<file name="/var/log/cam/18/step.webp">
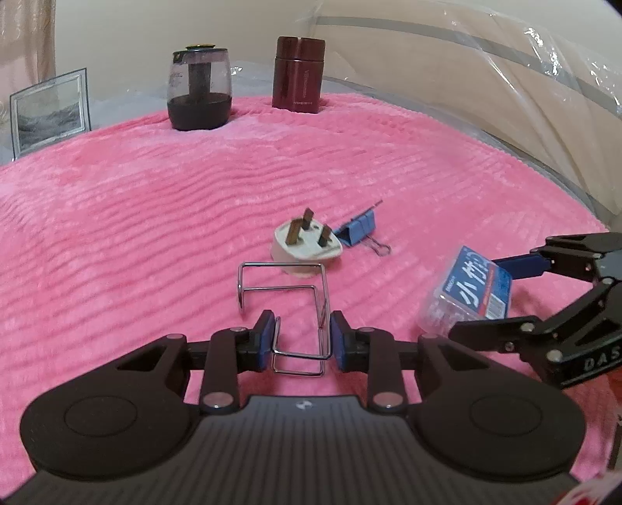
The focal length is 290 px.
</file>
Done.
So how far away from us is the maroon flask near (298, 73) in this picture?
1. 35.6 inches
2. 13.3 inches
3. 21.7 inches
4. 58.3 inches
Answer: 3
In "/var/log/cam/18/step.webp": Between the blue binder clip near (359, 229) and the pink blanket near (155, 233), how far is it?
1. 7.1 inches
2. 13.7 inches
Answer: 1
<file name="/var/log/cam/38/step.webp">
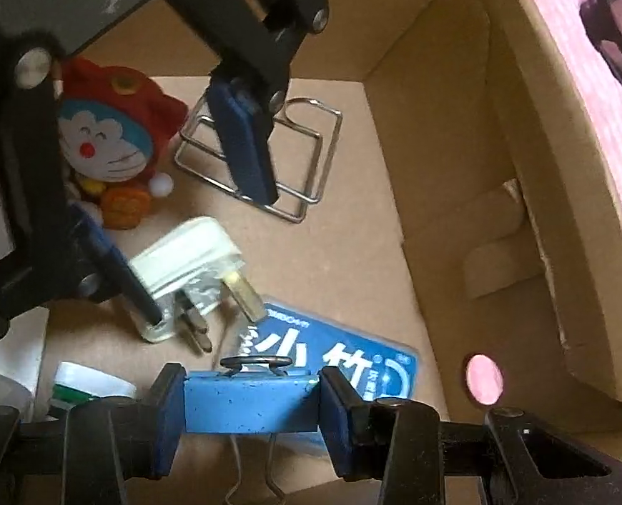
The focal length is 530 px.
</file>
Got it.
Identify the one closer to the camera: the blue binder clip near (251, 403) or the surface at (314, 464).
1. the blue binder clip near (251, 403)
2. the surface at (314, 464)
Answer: 1
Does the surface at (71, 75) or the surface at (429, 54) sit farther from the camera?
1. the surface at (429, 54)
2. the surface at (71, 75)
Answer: 1
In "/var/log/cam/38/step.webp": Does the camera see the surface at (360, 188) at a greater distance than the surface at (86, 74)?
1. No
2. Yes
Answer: 2
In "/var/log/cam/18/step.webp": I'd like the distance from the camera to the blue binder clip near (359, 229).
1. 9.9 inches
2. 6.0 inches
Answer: 1
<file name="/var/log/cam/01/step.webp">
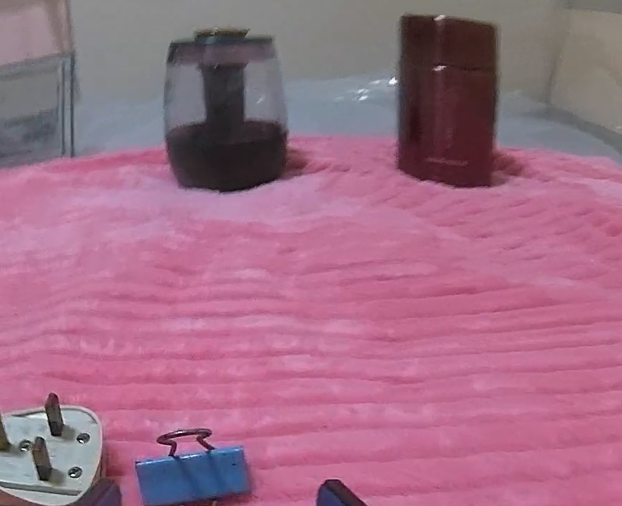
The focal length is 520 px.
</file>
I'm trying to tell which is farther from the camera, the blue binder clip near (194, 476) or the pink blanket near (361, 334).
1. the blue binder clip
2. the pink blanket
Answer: 2
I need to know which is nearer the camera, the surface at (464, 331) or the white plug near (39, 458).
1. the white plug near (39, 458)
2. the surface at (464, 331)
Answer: 1
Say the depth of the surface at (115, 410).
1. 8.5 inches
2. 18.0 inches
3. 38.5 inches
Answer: 1
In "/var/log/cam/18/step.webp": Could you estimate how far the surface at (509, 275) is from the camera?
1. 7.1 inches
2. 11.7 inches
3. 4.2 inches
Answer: 1
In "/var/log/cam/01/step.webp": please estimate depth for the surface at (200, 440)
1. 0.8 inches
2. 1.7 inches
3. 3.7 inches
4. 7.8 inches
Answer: 4
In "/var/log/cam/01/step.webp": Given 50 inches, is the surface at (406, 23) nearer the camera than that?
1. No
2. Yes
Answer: 2
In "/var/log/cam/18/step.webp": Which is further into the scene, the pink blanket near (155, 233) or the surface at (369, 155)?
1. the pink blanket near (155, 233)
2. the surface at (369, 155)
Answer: 2
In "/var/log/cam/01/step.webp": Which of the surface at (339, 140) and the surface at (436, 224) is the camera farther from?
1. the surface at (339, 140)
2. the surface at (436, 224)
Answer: 1
